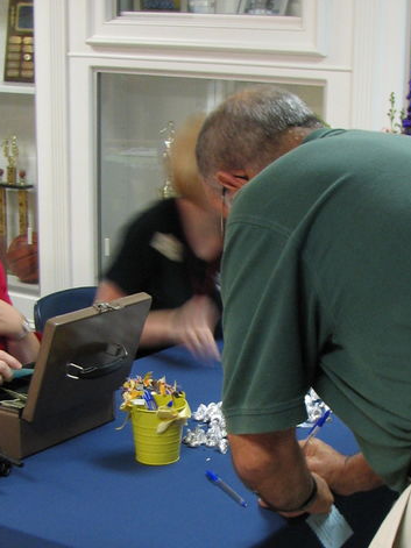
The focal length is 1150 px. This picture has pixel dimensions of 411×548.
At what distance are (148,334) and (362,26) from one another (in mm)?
1661

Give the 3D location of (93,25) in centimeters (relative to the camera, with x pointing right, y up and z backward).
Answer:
(-45, 100, -472)

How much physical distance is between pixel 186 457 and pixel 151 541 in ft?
1.35

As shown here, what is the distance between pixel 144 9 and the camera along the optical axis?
184 inches

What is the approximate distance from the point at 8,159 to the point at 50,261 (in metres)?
0.73

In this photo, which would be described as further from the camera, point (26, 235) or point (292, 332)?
point (26, 235)

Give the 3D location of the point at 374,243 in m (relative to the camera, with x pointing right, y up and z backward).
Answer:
(0.22, 0.04, -1.47)

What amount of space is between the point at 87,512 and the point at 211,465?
329 millimetres

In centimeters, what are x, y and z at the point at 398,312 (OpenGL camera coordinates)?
(25, -5, -146)

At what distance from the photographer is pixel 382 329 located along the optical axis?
1482 millimetres

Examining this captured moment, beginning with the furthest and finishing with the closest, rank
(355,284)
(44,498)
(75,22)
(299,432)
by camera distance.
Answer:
(75,22), (299,432), (44,498), (355,284)

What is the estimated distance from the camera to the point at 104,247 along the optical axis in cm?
498

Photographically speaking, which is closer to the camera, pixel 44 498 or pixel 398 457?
pixel 398 457

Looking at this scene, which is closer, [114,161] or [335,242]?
[335,242]

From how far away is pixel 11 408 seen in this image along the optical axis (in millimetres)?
2131

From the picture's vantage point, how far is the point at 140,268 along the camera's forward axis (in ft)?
9.84

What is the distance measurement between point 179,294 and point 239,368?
1.44 m

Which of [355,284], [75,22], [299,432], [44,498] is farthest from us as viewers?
[75,22]

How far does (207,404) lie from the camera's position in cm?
246

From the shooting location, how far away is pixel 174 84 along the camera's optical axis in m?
4.76

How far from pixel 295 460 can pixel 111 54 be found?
10.7 ft

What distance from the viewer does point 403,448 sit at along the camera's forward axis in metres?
1.55

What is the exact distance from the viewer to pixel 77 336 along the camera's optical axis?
2.10 m
